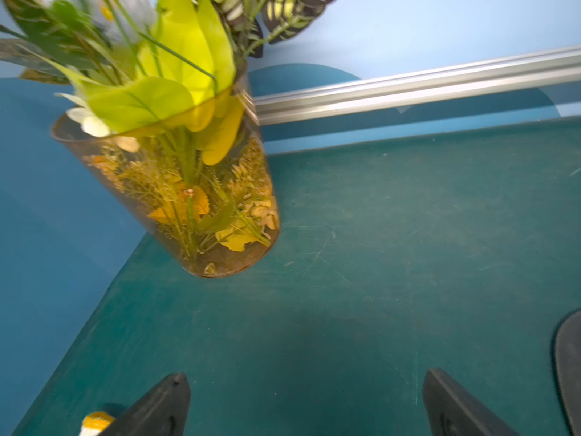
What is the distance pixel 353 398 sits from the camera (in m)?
0.167

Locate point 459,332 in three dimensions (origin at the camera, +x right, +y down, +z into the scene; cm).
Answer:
(13.2, 8.4, 17.8)

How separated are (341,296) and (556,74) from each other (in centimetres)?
36.6

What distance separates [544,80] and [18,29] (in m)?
0.485

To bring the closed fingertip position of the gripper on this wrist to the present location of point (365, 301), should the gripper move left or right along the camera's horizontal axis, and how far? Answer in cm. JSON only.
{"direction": "right", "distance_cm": 6.1}

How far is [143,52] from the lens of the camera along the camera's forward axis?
0.530ft

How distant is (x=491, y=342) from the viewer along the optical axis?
0.554 feet

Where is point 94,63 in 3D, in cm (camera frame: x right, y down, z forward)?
(-11.9, -8.8, 16.2)

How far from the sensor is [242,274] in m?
0.263

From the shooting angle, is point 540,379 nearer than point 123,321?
Yes

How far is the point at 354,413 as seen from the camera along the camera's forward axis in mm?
162

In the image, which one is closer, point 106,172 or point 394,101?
point 106,172

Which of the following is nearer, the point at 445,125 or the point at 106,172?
the point at 106,172

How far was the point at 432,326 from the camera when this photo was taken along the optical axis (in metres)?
0.186

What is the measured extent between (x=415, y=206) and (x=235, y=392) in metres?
0.245

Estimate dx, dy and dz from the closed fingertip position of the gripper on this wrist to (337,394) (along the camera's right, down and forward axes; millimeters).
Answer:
(28, 66, 80)

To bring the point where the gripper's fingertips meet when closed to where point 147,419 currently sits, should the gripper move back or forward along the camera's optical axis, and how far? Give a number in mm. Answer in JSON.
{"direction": "back", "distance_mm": 23}

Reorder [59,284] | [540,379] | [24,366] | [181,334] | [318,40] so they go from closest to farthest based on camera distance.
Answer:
[540,379], [181,334], [24,366], [59,284], [318,40]

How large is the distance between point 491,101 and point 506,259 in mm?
244

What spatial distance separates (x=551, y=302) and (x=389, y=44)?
32.8 centimetres

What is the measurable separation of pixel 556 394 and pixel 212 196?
289mm

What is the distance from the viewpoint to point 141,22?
0.508 feet

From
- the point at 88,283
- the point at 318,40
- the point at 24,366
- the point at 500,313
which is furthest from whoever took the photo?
the point at 318,40

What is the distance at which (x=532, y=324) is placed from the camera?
0.556ft

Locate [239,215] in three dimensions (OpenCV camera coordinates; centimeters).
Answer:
(-5.1, -0.1, 25.2)

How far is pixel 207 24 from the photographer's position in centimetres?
15.9

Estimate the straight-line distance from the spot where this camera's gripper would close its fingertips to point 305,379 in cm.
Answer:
11.0
